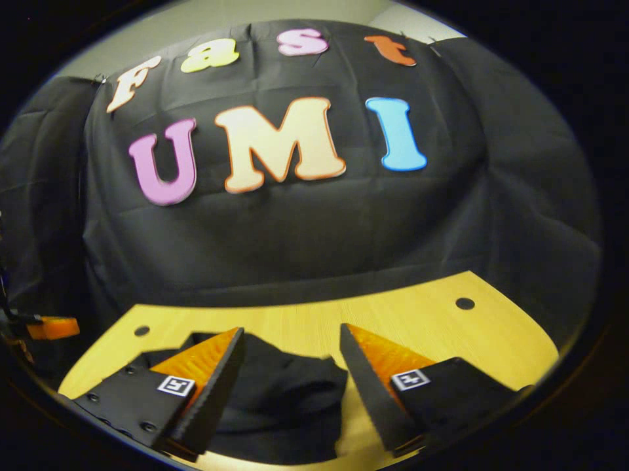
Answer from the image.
The distance between the lens and the spot at (278, 154) is 603 mm.
The spot at (106, 233) sits 559 mm from the camera.
The spot at (376, 241) and the spot at (156, 138) are 871 mm apart.
In this image, the depth of the spot at (410, 120) is roughly 591 mm.
The spot at (387, 164) and the spot at (106, 233) sit about 1082 mm from each other.
The z-distance from the camera to the spot at (387, 164) is 628 mm.
